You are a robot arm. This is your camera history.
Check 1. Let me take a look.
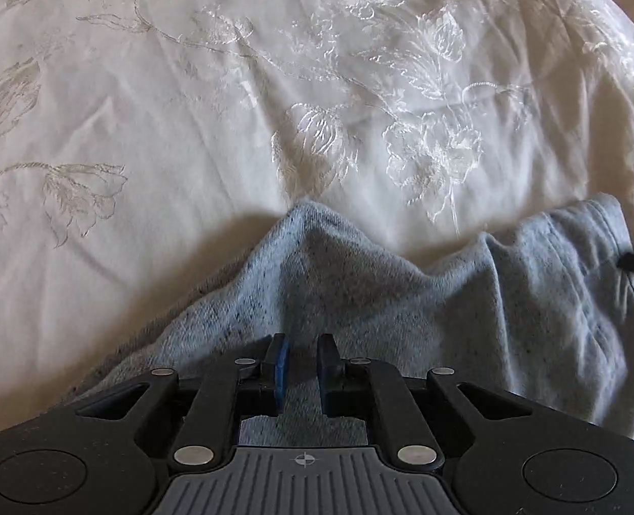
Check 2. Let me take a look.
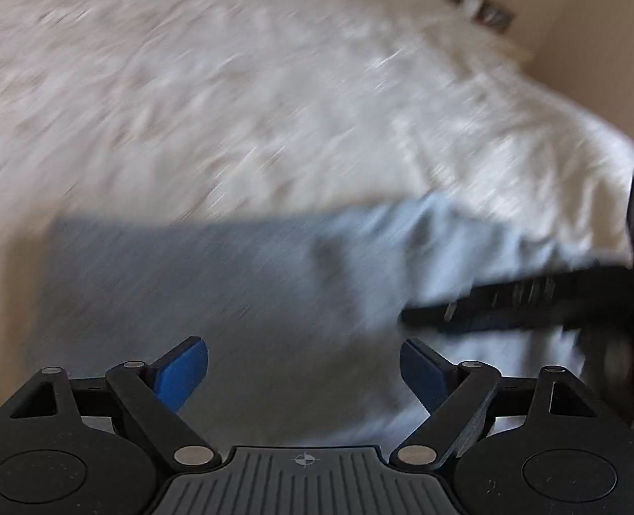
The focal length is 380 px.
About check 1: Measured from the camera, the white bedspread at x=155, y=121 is 166 millimeters away.
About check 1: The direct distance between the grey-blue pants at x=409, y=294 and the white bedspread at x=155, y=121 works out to 144 millimeters.
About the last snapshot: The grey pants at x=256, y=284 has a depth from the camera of 248 millimeters.
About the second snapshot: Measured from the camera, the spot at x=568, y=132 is 544 millimeters away.
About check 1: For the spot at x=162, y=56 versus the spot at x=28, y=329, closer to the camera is the spot at x=28, y=329.
